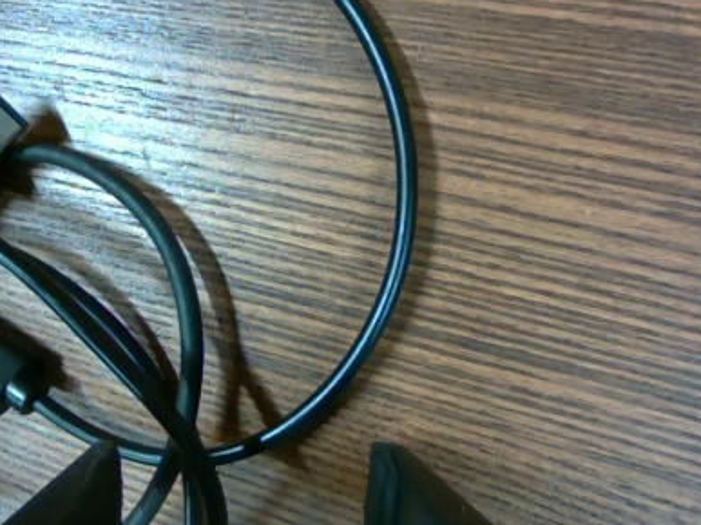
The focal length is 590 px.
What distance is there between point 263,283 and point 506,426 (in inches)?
1.85

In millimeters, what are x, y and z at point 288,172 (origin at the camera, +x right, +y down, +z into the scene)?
(-11, -16, 104)

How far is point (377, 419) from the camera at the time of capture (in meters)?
0.104

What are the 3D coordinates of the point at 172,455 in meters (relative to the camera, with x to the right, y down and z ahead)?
(-0.032, 0.035, 0.102)

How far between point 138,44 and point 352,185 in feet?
0.162

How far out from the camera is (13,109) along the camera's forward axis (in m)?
0.102

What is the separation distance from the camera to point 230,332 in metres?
0.107

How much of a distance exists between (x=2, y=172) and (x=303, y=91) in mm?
64

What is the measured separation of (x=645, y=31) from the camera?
0.096m

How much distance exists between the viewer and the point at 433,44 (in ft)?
0.328

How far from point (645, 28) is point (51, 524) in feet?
0.350

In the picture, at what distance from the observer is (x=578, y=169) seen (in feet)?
0.323

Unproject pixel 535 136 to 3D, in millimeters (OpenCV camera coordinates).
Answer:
(29, -20, 99)

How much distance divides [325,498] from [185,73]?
3.22 inches

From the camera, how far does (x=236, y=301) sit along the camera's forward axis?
106 millimetres

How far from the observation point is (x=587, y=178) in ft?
0.323

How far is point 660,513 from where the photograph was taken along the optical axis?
0.100m

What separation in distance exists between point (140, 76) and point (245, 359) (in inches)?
2.24
